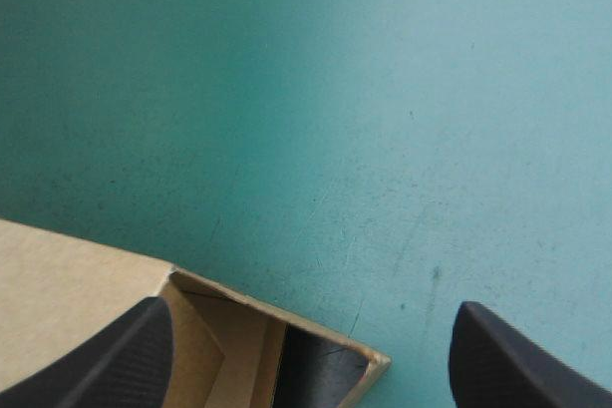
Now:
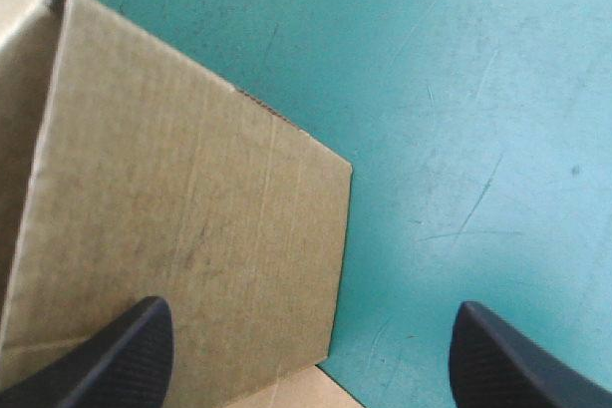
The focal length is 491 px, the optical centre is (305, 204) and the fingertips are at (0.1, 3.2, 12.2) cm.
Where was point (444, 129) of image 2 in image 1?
[329, 283]
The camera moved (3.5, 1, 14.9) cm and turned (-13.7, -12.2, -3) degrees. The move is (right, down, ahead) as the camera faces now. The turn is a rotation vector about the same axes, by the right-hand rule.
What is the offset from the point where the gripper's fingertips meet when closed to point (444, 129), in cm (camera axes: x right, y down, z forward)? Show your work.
In image 1: (329, 283)
Lens distortion: small
With the camera's turn undone = (329, 283) rotated by (13.7, 12.2, 3) degrees = (435, 169)
Disparity in y = 169 − 129 = 40 px
Pixels from centre = 169 − 204 = -35 px
Depth = (focal length × move down − pixels from centre × move ahead) ÷ disparity = (491 × 1 − (-35) × 14.9) ÷ 40 = (491 − (-521.5)) ÷ 40 = 1012.5 ÷ 40 = 25.3 cm
Right of the camera = (x − centre x) × depth ÷ focal length = (444 − 305) × 25.3 ÷ 491 = 7.2 cm
Down from the camera = (y − centre y) × depth ÷ focal length = (129 − 204) × 25.3 ÷ 491 = -3.9 cm
Offset = (right, down, depth) − fingertips = (7.2, -3.9, 25.3) − (0.1, 3.2, 12.2) = (7.1, -7.1, 13.1) cm
Would the fingertips close on that exact spot? no
